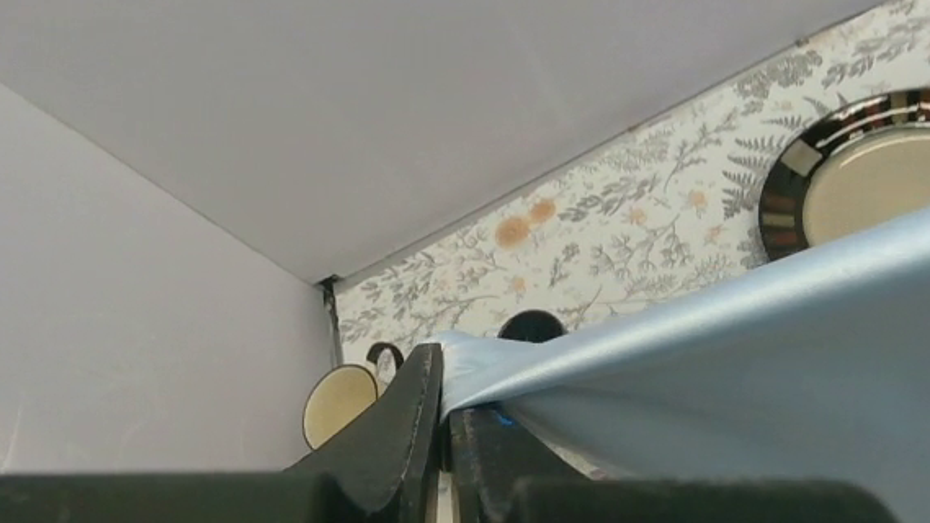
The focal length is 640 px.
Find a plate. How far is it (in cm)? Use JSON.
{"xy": [881, 180], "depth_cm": 52.8}
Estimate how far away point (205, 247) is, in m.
0.674
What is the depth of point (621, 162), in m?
0.676
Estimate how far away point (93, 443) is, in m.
0.469
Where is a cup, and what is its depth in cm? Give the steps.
Position in the image: (337, 401)
Endpoints: (302, 428), (398, 348)
Span in pixels = √((398 - 302)² + (428 - 348)²) = 125 px
Physical span ≈ 12.0 cm
Distance from the camera = focal length · physical span / span in pixels = 640 · 12.0 / 125 = 61.4 cm
